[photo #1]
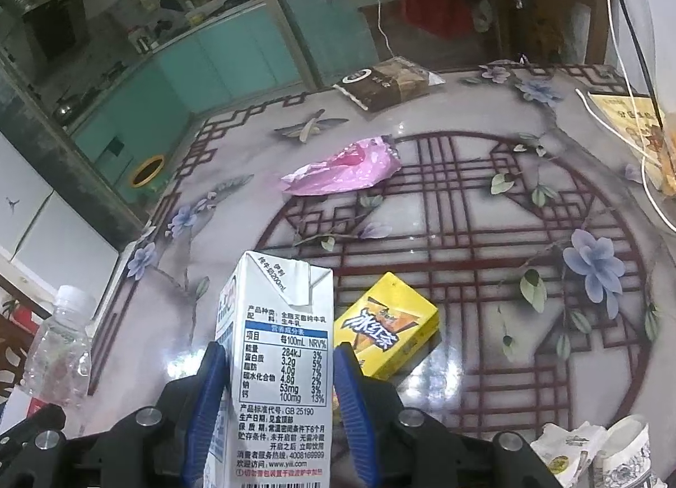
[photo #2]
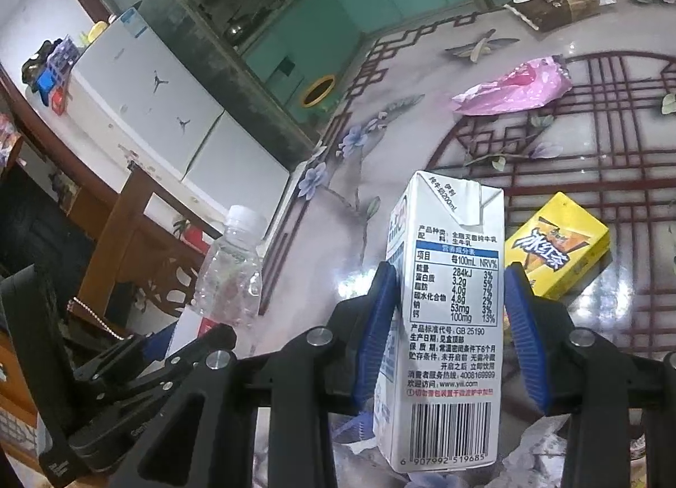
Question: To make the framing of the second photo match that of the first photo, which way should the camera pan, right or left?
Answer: right

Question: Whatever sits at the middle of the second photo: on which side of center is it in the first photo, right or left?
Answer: left

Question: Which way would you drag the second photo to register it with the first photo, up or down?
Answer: down

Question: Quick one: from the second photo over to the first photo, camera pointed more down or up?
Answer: up

